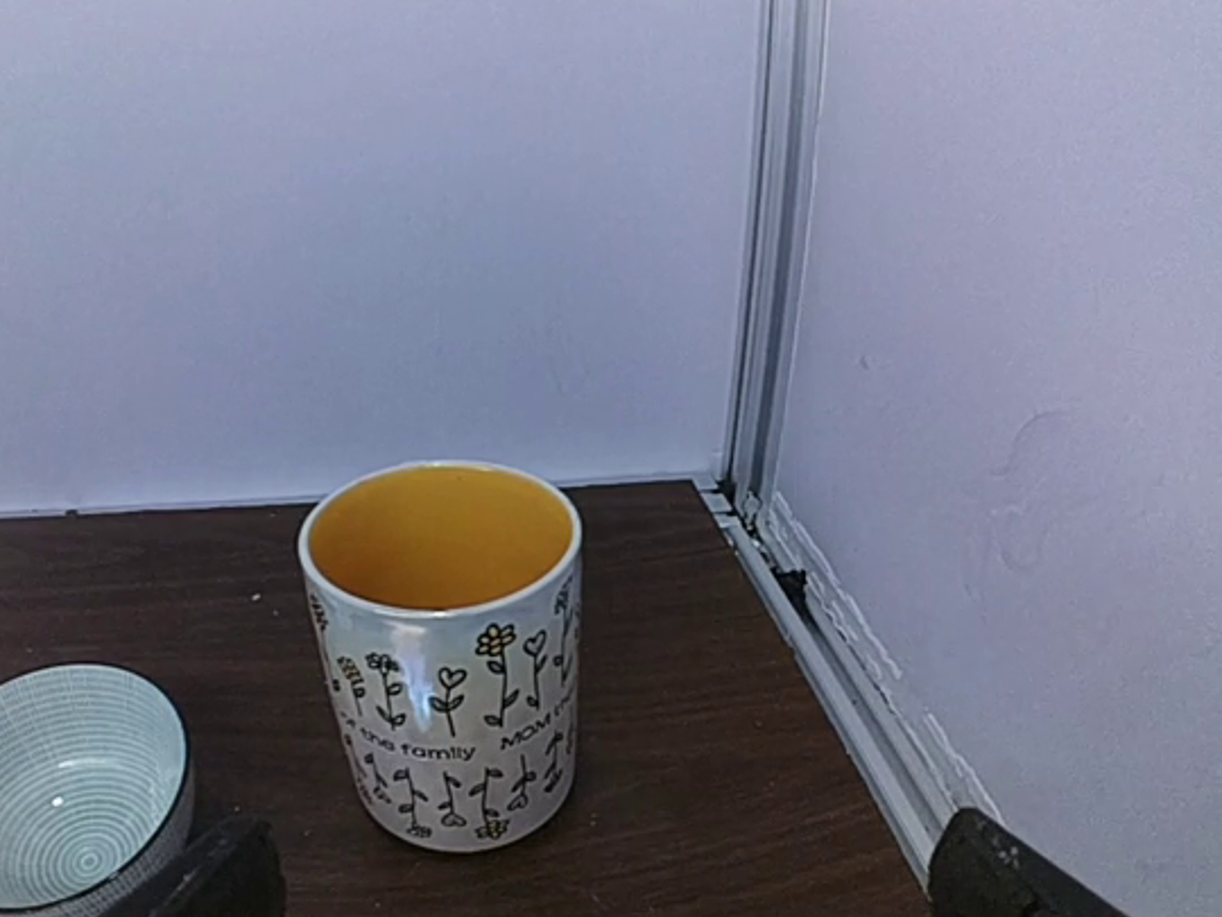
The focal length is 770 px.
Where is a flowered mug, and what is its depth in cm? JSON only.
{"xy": [440, 567], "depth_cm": 27.4}
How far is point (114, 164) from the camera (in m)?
0.38
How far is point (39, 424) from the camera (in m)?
0.44
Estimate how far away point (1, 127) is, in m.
0.35
